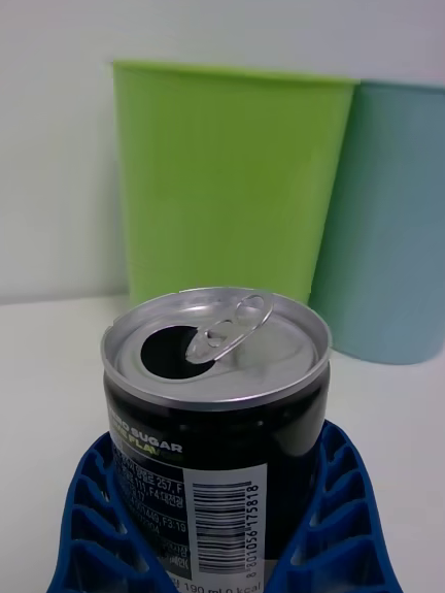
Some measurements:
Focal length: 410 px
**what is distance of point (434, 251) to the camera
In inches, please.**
12.2

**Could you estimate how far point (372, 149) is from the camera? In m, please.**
0.289

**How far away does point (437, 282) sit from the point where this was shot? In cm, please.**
32.5

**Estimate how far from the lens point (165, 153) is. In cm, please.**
23.3

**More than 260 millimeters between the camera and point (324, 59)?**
yes

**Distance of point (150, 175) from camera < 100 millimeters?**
no

